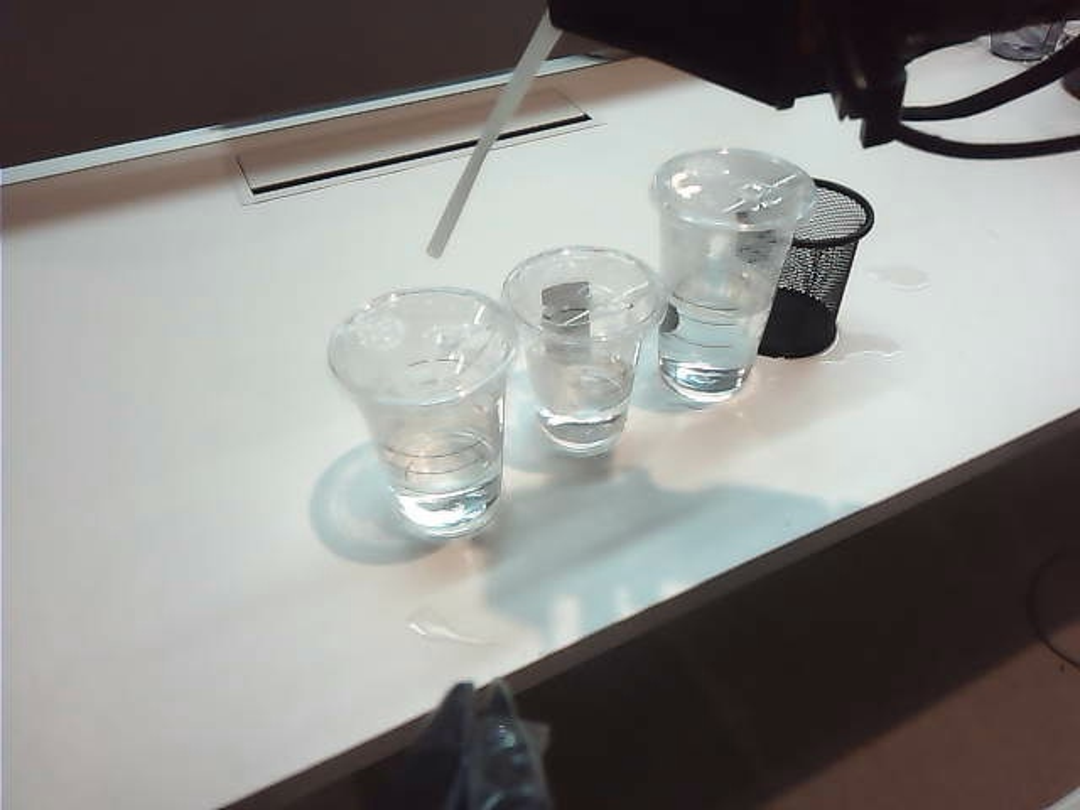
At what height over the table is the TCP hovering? 0.274 meters
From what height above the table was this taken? 0.367 meters
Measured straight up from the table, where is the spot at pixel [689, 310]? 0.077 meters
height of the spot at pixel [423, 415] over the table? 0.110 meters
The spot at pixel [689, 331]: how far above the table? 0.060 meters
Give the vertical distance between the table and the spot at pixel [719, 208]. 0.144 meters
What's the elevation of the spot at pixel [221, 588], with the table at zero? 0.000 meters
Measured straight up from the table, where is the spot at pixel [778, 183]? 0.149 meters
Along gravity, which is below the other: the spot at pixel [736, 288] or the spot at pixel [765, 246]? the spot at pixel [736, 288]
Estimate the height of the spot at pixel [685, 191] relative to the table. 0.145 meters
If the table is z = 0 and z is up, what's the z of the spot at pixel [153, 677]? 0.000 meters
